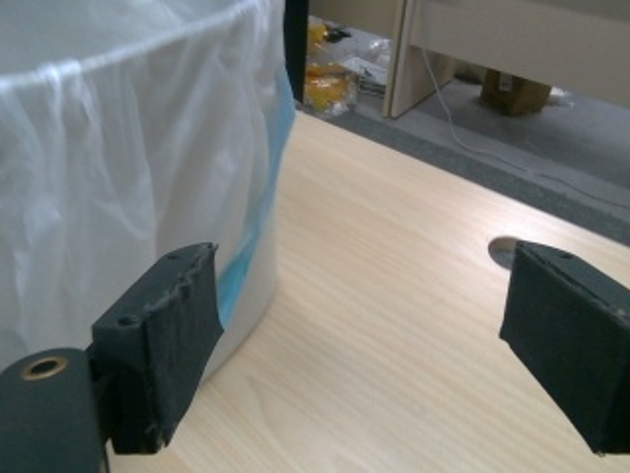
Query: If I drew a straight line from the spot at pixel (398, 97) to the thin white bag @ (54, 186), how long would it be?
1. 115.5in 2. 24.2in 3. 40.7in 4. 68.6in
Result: 4
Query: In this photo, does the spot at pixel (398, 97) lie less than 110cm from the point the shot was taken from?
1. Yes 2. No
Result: 2
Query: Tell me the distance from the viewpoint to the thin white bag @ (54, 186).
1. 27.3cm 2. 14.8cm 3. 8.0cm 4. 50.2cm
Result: 2
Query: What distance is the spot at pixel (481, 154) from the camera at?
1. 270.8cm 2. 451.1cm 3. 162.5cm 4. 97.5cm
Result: 3
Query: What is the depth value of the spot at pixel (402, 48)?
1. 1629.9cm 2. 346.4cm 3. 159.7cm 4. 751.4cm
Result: 3
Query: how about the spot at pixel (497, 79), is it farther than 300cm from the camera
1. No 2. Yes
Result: 1
